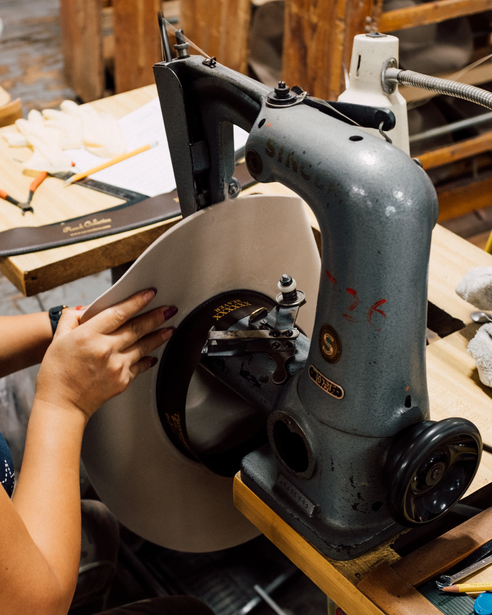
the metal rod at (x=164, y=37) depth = 1.146 m
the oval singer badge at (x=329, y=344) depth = 0.960 m
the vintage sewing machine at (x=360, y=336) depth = 0.931 m
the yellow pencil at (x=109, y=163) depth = 1.719 m
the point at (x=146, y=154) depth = 1.745 m
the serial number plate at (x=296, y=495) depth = 1.037 m
